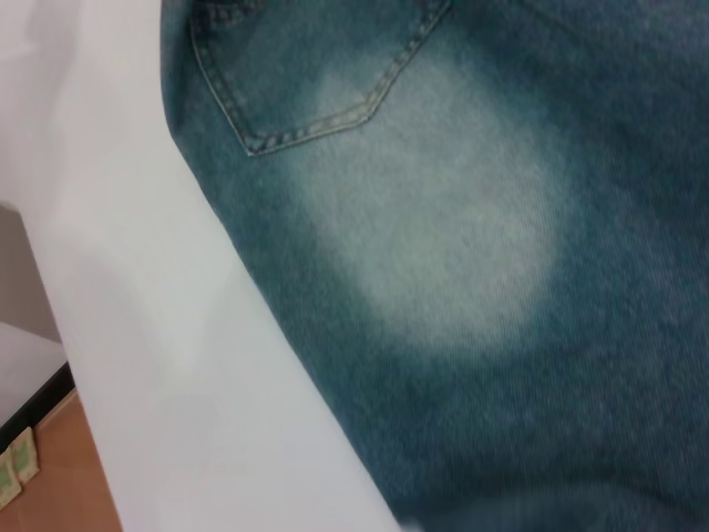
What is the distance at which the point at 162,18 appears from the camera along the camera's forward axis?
1.194 ft

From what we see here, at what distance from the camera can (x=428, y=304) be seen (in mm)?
257

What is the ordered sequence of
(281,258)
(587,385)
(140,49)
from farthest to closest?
(140,49), (281,258), (587,385)

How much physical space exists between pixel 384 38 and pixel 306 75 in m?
0.04

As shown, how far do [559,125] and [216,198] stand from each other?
16.6 cm

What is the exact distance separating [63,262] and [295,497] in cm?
21.4

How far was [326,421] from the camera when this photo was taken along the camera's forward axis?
10.15 inches

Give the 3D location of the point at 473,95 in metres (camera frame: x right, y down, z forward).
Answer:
(0.047, -0.073, 0.286)

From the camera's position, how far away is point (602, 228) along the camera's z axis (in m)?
0.23

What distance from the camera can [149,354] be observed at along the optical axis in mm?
320

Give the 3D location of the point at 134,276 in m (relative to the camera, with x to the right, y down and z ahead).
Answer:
(-0.117, 0.005, 0.348)

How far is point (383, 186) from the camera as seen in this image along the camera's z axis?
29.0 centimetres

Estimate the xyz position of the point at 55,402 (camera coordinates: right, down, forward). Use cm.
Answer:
(-65.3, 28.9, 144.6)

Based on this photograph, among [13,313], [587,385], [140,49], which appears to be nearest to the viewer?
[587,385]

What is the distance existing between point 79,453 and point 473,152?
4.217 ft

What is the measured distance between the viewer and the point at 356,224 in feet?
0.95

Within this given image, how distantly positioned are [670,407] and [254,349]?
164 millimetres

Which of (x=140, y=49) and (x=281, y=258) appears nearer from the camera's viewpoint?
(x=281, y=258)

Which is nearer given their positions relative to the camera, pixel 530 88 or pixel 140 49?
pixel 530 88

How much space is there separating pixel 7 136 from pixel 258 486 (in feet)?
1.14

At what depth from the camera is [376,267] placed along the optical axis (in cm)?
27.5

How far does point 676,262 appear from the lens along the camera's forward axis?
0.714 feet

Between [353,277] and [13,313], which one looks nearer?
[353,277]
